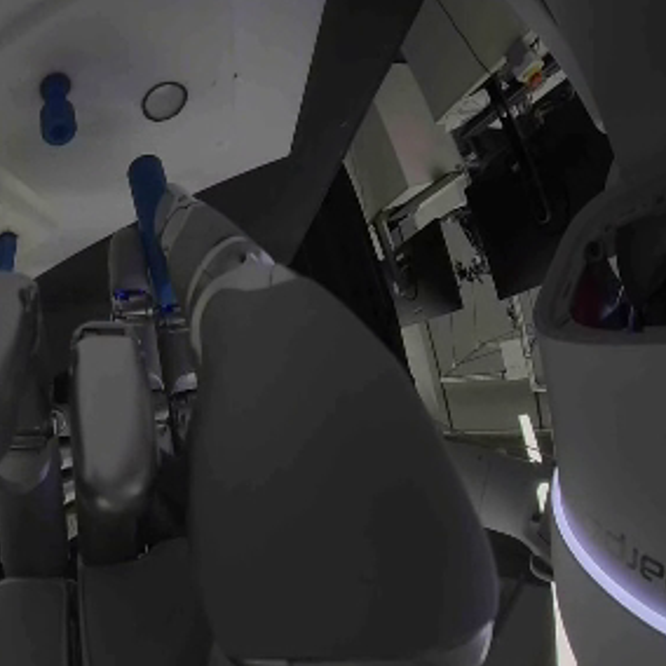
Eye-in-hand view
(1) So how far away from us is pixel 71,195 in this picture in cm? Tell me briefly.
Solution: 12.7 cm or so.
(2) So how far away from us is pixel 432,31 in this picture in cm? Tell me briefly.
Solution: 83.0 cm or so.
(3) So how far away from us is pixel 116,134 in this picture in cm? Tell me briefly.
Solution: 11.4 cm or so.
(4) So how far away from us is pixel 313,259 in this picture in cm? Tell me briefly.
Solution: 140.2 cm or so.
(5) So how far away from us is pixel 423,31 in this picture in cm? Tell me briefly.
Solution: 85.6 cm or so.
